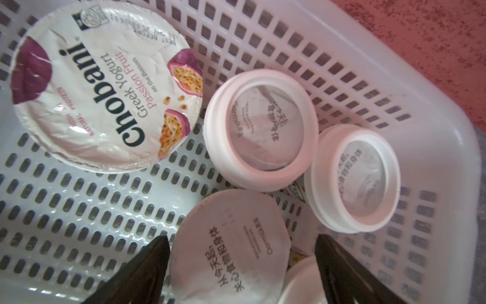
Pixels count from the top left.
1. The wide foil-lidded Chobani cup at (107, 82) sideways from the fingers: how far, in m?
left 0.078 metres
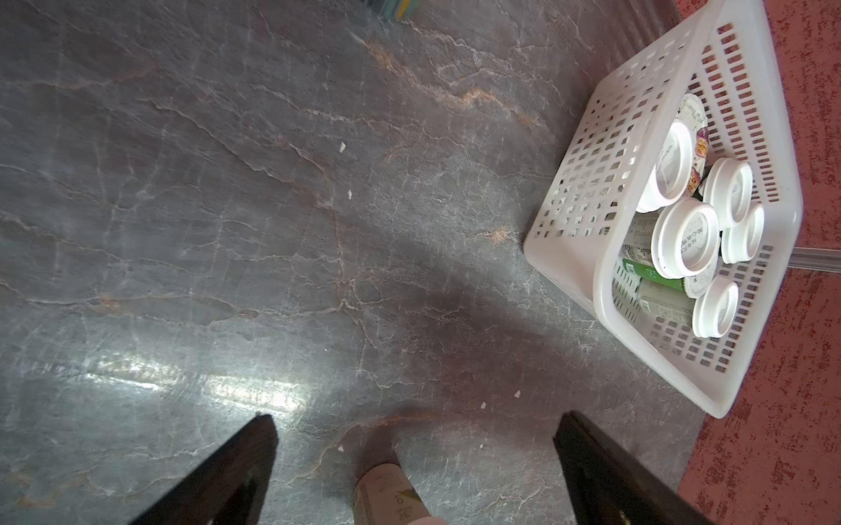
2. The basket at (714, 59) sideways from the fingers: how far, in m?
right 0.260 metres
